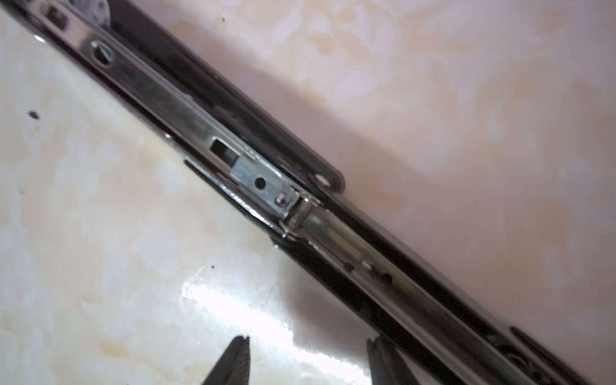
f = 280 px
what is distance of the spot at pixel (608, 168) to the camera
Use millimeters. Tell me briefly.
Answer:
94 mm from the camera.
Distance of the spot at pixel (243, 173) relative to the spot at pixel (250, 205)? Use millimeters. Tell me briefly.
Answer:
Roughly 10 mm in a straight line.
What's the spatial distance between the spot at pixel (108, 123) and the spot at pixel (52, 7)? Use millimeters. Tell me briefly.
Answer:
Approximately 45 mm.
Along the viewing direction, how far away is the spot at pixel (243, 173)? Use millimeters. Tell me briefly.
Answer:
I'd estimate 94 mm.
Checking: how far is the spot at pixel (608, 168) from the spot at pixel (14, 182)? Use millimeters. Tell me briefly.
Answer:
I get 260 mm.
